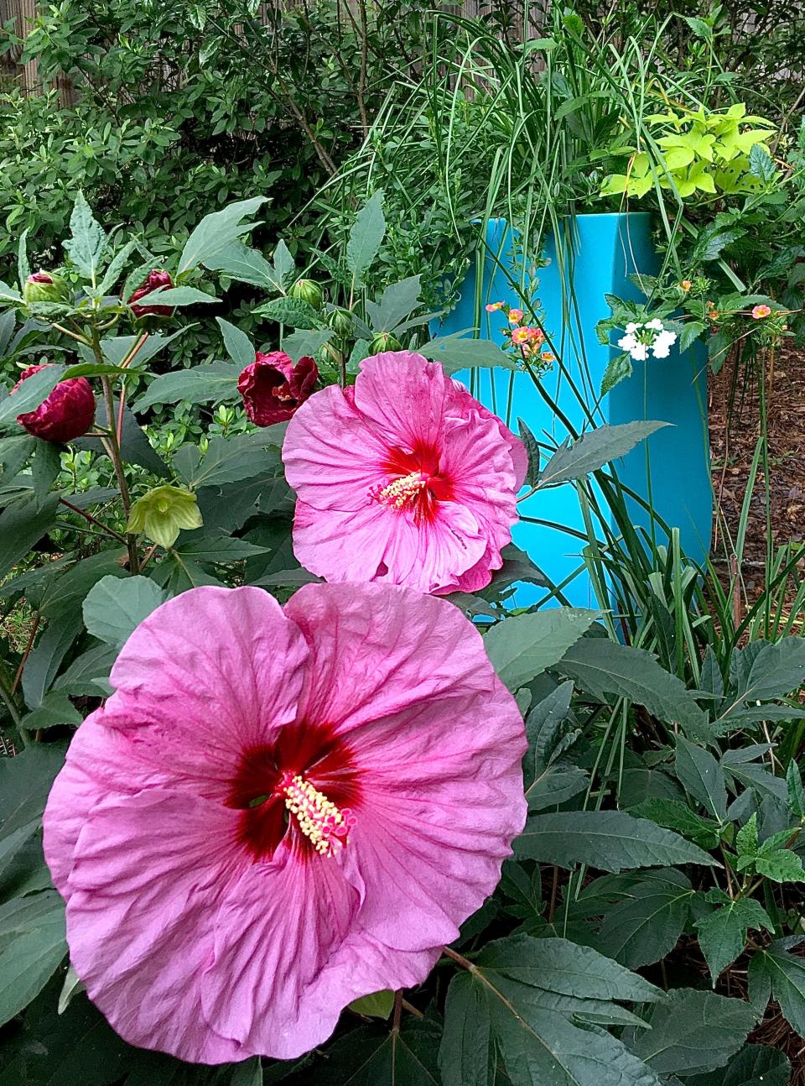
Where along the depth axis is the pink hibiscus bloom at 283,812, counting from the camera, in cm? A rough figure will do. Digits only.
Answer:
56
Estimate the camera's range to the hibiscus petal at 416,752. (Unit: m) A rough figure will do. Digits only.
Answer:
0.55
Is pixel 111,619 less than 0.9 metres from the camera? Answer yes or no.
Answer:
Yes
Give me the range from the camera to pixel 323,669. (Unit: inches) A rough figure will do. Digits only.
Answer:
21
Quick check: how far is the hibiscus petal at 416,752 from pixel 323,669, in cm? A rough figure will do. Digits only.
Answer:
5
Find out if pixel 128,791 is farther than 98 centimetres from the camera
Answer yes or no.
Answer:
No
